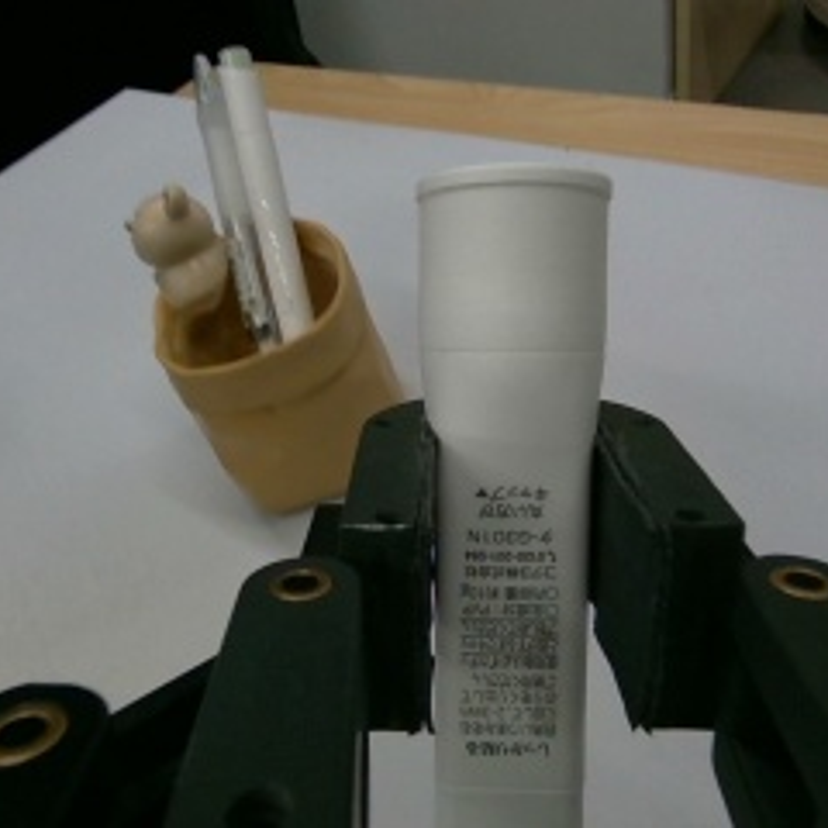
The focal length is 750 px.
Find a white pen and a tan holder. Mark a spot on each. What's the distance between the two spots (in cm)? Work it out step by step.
White pen: at (239, 77), depth ≈ 24.7 cm
Tan holder: at (284, 401), depth ≈ 22.8 cm
Difference across the image ≈ 10.9 cm
Depth difference = 24.7 - 22.8 = 1.9 cm
Distance = √(difference across the image² + depth difference²) = √(10.9² + 1.9²) = 11.1 cm
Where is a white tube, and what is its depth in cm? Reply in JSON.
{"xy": [512, 215], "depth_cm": 8.4}
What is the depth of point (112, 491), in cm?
30.3
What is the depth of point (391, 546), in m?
0.07
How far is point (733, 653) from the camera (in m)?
0.07
